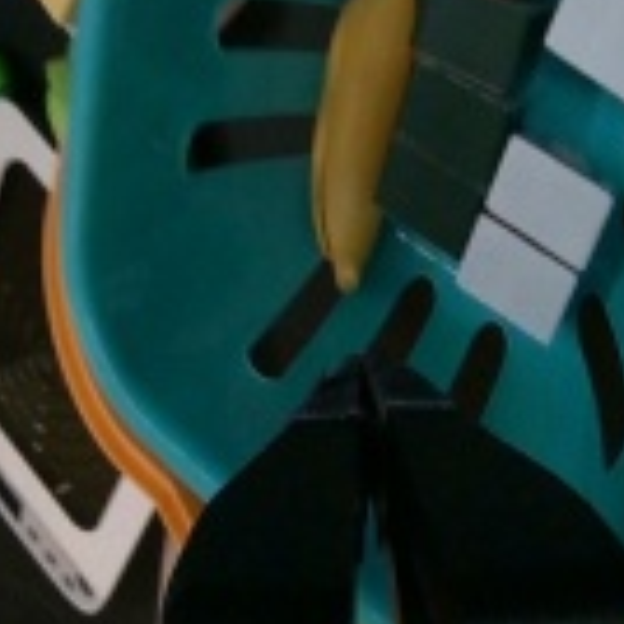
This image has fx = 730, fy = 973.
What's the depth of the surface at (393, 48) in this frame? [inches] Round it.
10 inches

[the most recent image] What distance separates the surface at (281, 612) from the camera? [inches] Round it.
3 inches

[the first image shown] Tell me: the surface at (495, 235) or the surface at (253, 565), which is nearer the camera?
the surface at (253, 565)

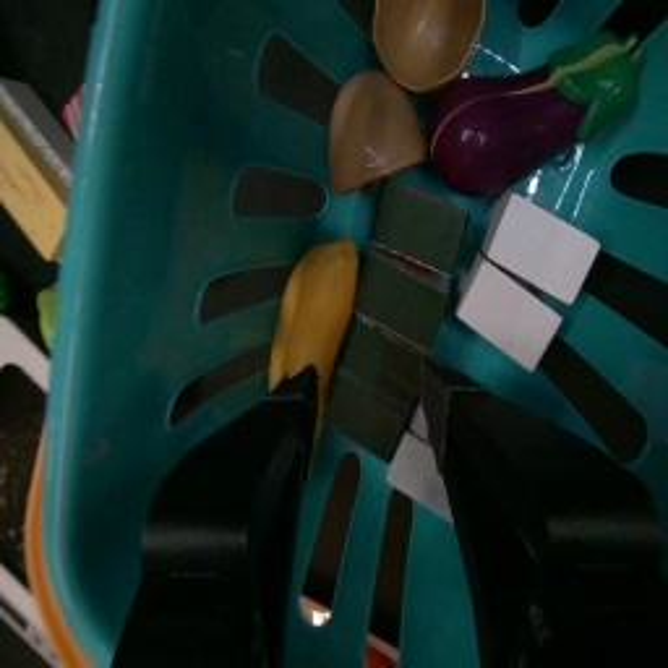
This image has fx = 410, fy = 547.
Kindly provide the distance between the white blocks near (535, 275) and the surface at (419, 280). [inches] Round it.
2 inches

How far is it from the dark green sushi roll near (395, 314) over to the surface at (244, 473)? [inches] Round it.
5 inches

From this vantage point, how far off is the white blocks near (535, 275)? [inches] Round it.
7 inches

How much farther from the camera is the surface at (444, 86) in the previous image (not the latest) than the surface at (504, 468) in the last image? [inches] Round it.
7 inches

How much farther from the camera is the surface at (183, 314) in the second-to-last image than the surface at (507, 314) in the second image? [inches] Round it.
3 inches

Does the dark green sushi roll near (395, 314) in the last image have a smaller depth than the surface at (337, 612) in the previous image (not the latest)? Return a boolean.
false

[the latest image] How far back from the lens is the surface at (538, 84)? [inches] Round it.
6 inches

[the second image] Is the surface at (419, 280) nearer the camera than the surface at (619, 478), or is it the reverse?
the surface at (619, 478)

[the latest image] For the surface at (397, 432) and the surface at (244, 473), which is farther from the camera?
the surface at (397, 432)

